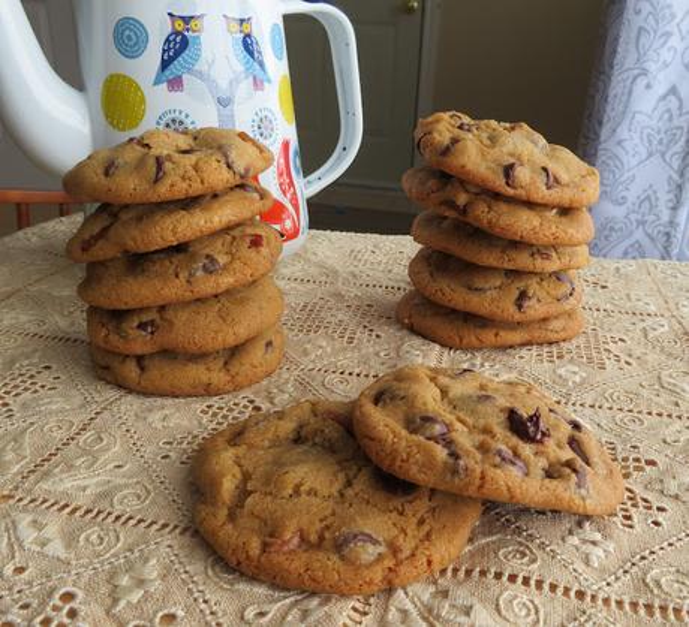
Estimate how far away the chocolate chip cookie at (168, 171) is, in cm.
30.7
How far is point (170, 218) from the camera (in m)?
0.311
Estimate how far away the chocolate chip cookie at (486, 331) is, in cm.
37.1
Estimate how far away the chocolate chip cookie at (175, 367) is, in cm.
32.7
